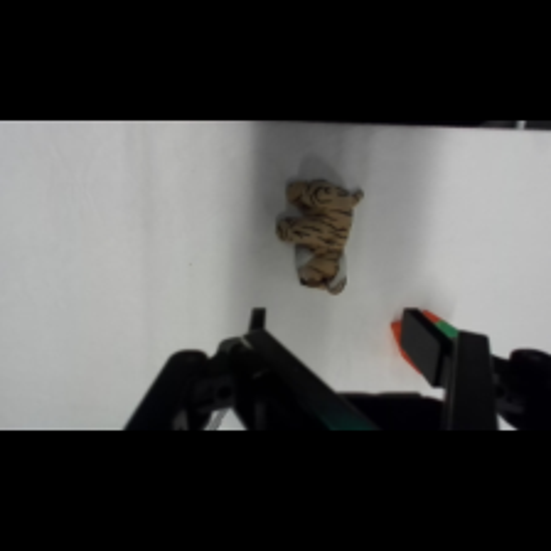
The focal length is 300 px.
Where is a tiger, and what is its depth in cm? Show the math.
Pixel: (321, 237)
Opposite edges: (306, 283), (325, 182)
Size in the image = sqrt((325 - 306)^2 + (283 - 182)^2) = 103 px
Physical size ≈ 12.2 cm
Distance = focal length * physical size / size in the image = 300 * 12.2 / 103 = 35.5 cm
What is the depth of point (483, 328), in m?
0.436
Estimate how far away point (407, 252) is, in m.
0.408
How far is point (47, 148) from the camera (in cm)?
36.7
